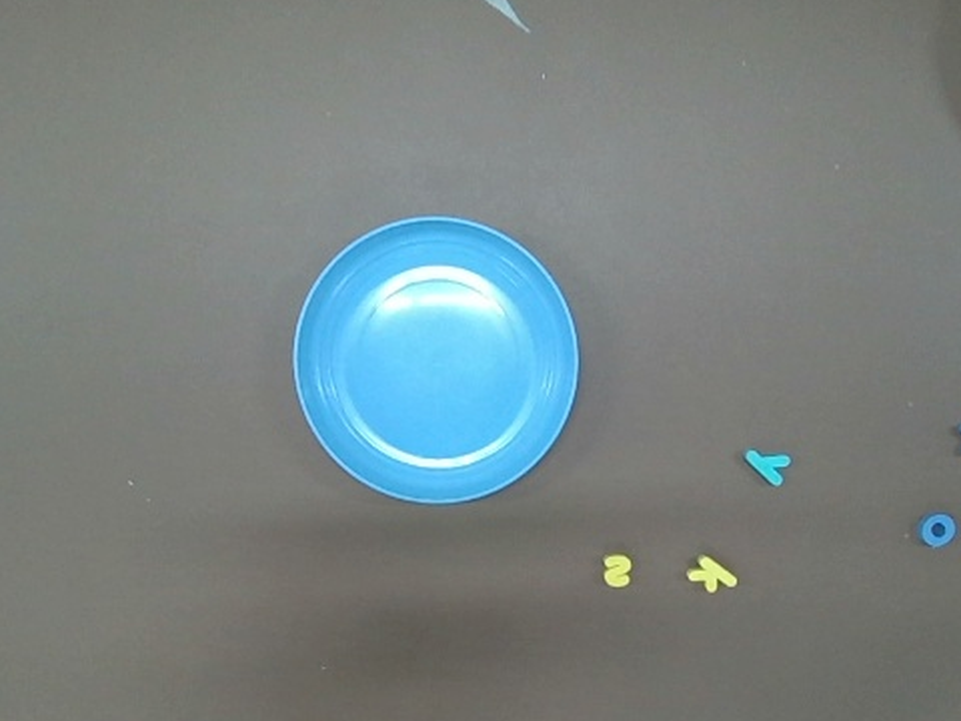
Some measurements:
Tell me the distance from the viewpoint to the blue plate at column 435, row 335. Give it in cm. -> about 55cm
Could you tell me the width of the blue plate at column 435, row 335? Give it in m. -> about 0.20m
